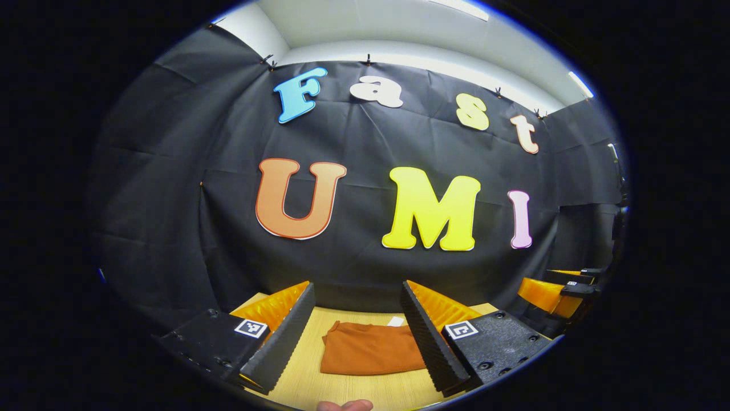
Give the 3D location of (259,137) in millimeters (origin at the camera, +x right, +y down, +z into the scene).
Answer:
(-362, -283, 518)

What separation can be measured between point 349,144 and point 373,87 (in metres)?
0.295

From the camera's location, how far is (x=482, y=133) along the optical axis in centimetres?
54.6

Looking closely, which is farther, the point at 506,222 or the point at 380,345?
the point at 506,222

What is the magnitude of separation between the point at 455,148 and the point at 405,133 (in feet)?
0.601

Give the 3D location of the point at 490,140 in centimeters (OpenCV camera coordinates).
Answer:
(50.7, -31.0, 54.9)

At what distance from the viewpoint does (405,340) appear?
43.6cm

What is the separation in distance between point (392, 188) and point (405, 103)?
372mm

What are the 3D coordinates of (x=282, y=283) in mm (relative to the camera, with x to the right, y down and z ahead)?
(-264, 278, 512)

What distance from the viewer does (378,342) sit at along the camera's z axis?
16.88 inches

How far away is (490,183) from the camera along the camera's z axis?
21.17 inches

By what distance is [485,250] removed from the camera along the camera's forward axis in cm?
52.5

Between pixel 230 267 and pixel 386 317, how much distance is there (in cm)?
62.9

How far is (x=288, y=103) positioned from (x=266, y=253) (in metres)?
0.602

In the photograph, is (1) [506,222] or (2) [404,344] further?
(1) [506,222]

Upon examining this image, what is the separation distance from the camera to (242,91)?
1.650 ft

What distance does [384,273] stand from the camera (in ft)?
1.694

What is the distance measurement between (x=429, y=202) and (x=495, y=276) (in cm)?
46.1

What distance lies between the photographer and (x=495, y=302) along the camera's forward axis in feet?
1.827

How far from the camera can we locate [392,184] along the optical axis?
0.526 m
